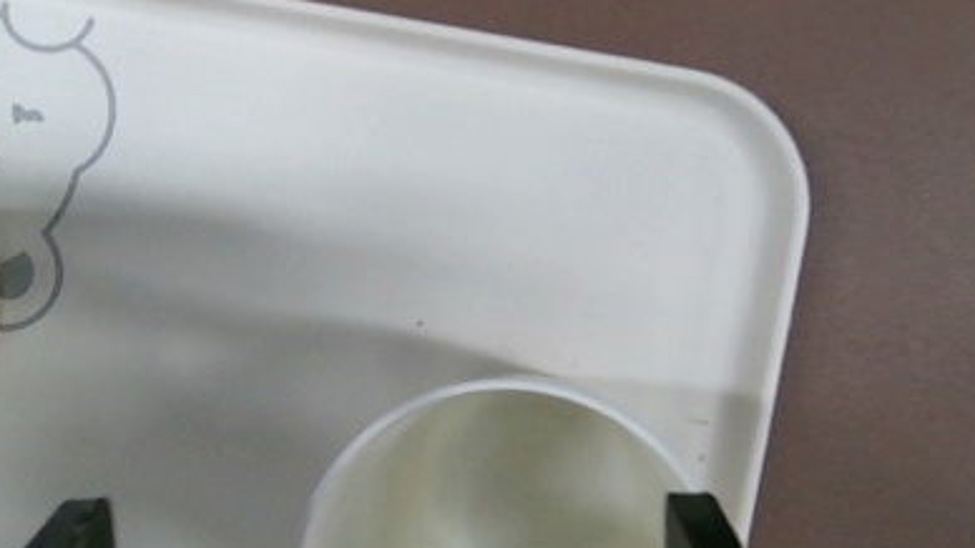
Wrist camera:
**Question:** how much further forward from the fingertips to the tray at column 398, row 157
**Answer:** About 9.6 cm

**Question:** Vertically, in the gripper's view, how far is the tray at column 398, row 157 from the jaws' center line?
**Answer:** Up: 5.0 cm

